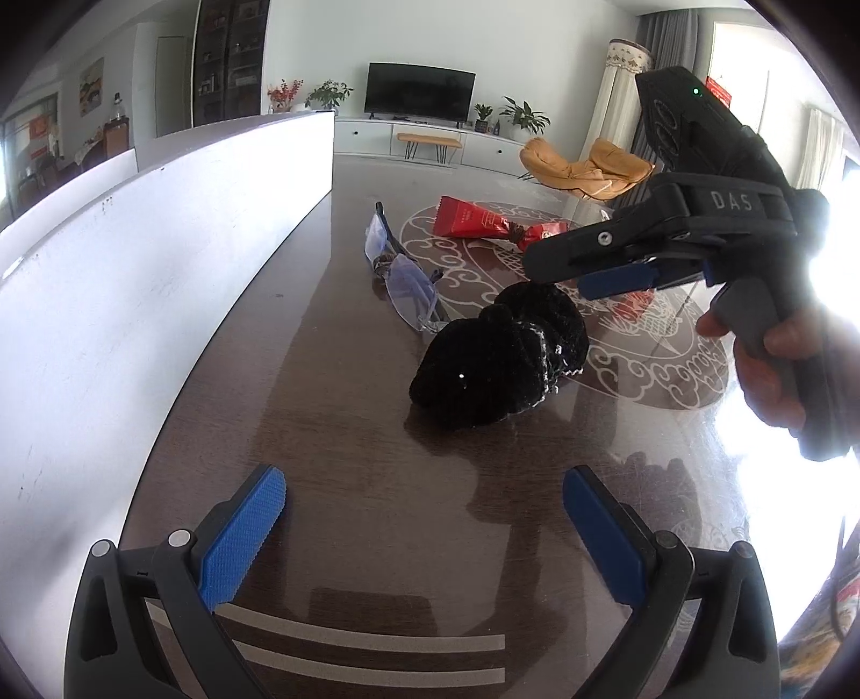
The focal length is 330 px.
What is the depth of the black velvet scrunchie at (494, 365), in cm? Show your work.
True size ≈ 4.3 cm
Edges: (472, 319), (527, 408)
Size in pixels = √((527 − 472)² + (408 − 319)²) = 105 px
Depth = focal length × true size / size in pixels = 330 × 4.3 / 105 = 13.5 cm
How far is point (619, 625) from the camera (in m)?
0.08
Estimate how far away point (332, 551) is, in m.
0.10
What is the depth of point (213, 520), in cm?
7.1
